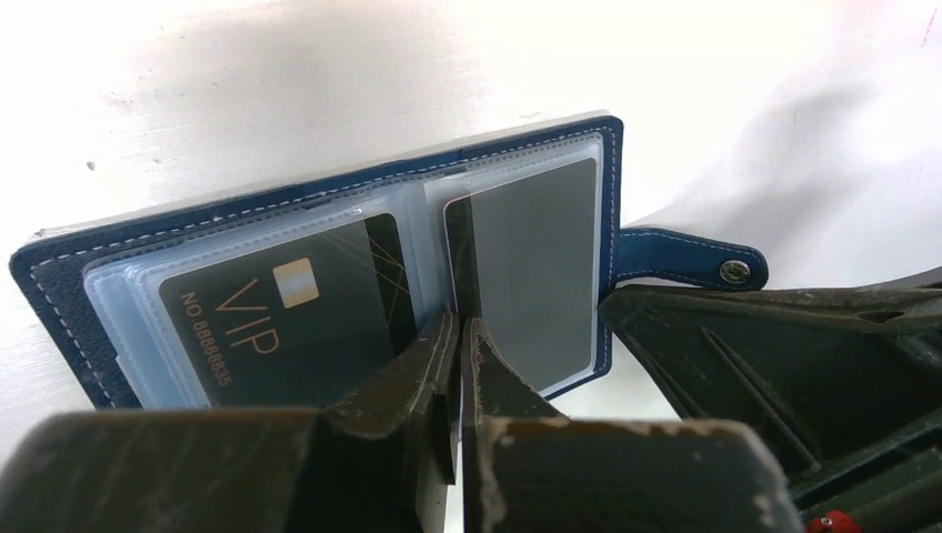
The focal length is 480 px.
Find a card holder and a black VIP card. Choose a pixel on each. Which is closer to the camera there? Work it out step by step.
Card holder: at (99, 274), depth ~ 10.0 cm
Black VIP card: at (292, 317), depth ~ 12.2 cm
Comparison: 10.0 < 12.2
Answer: card holder
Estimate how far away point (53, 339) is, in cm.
10.1
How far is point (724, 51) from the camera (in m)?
0.17
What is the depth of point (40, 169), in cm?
9.4
